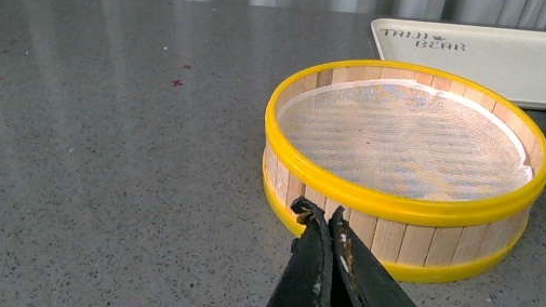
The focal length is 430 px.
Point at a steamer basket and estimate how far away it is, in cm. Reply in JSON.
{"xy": [426, 240], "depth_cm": 26.8}
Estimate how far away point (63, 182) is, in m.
0.354
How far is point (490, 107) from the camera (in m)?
0.387
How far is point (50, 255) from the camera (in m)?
0.290
